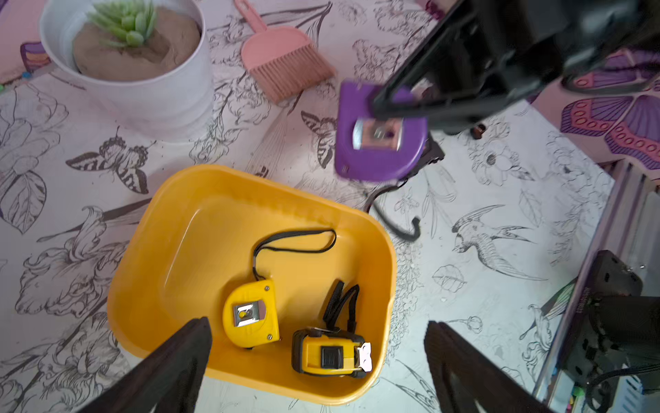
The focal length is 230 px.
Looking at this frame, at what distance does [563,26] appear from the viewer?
110 mm

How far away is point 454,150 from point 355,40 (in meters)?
0.24

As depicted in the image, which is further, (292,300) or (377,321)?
(292,300)

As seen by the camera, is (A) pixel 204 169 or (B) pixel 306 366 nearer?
(B) pixel 306 366

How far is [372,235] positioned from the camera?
0.26m

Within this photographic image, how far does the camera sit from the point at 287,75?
0.34 m

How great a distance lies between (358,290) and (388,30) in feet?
1.42

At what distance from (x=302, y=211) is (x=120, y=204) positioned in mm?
208

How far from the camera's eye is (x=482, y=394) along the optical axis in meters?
0.07

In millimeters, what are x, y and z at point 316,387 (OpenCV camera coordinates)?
(-4, 148, 199)

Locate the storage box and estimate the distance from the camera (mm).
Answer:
(171, 221), 240 mm

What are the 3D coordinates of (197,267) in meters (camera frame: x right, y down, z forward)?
(-0.138, 0.067, 0.257)

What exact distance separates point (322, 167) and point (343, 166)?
0.496 ft

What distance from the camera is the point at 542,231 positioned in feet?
1.17

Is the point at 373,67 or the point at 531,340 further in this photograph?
the point at 373,67

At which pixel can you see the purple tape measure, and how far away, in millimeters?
[378, 162], 167 millimeters

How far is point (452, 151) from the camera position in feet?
1.22

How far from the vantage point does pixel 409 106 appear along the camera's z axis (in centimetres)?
15.0

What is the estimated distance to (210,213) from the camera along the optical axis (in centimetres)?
27.7
